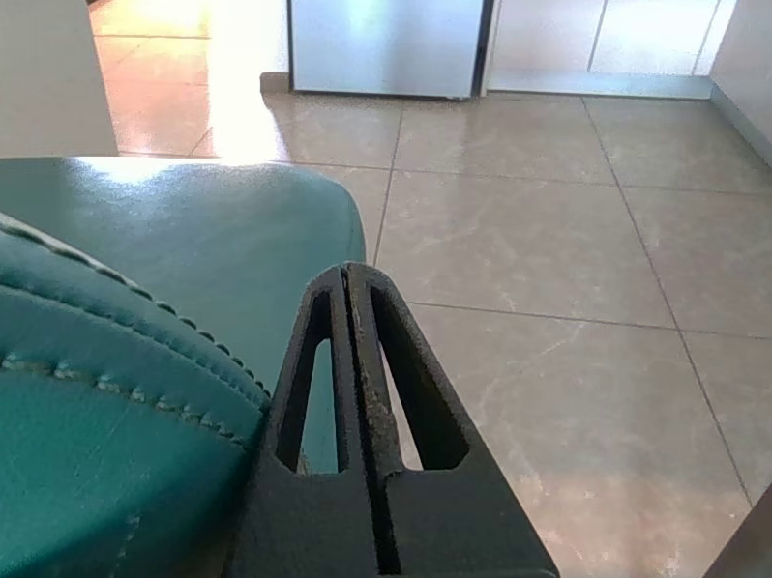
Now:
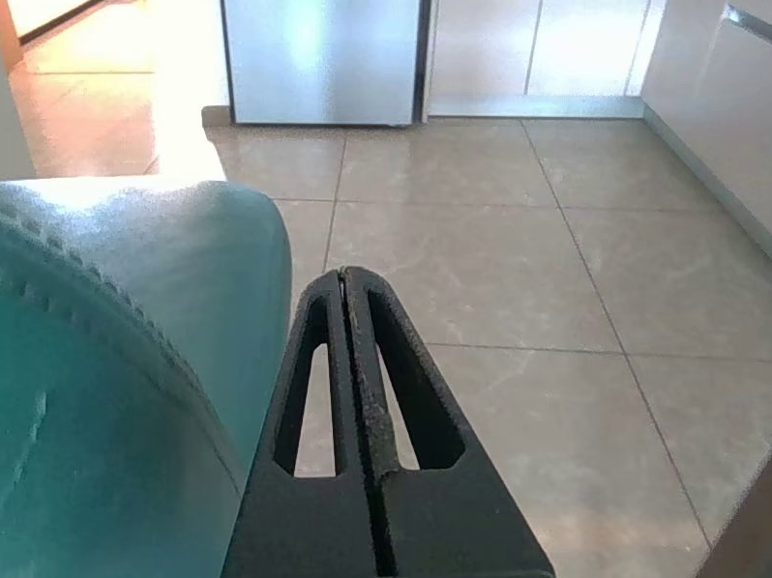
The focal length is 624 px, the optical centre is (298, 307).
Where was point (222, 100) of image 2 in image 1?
[281, 66]
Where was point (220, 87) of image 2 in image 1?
[279, 54]
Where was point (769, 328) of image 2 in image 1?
out of view
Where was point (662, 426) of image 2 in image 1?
[713, 400]
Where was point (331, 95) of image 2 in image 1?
[390, 66]
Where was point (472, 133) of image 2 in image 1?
[531, 109]
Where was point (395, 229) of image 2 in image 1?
[450, 199]
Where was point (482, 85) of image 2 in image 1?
[544, 61]
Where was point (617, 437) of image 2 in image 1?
[667, 408]
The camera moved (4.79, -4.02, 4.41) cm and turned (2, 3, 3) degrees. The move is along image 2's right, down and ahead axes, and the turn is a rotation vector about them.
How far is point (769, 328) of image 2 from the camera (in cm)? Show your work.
Match in image 1: out of view, so can't triangulate
Depth ≈ 125.6 cm
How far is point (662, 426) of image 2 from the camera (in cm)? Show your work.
Match in image 1: (713, 400)
Lens distortion: small
Without the rotation = (713, 400) rotated by (-2, -3, -3) degrees = (674, 399)
Parallax in y = 399 − 426 = -27 px
Pixels from centre = 399 − 307 = 92 px
Depth = (focal length × move down − pixels from centre × move ahead) / parallax = (624 × (-4.02) − 92 × 4.41) / (-27) = (-2508.48 − 405.72) / (-27) = -2914.2 / (-27) = 107.9 cm
